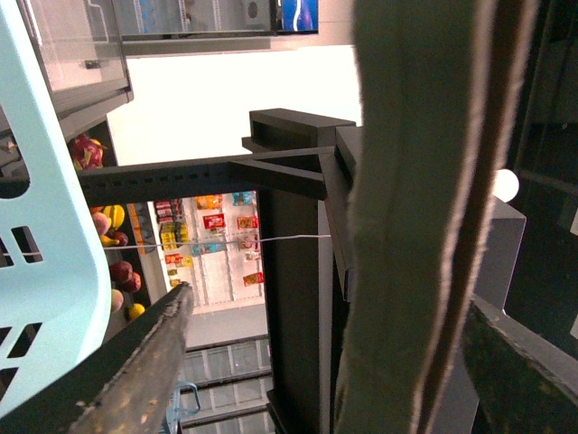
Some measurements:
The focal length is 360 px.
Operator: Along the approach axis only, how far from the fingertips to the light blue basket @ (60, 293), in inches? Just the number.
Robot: 3.7
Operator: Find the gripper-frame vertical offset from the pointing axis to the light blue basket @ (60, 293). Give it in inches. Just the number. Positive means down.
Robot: 3.2
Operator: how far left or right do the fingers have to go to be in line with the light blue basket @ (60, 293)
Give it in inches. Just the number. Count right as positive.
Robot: -6.0
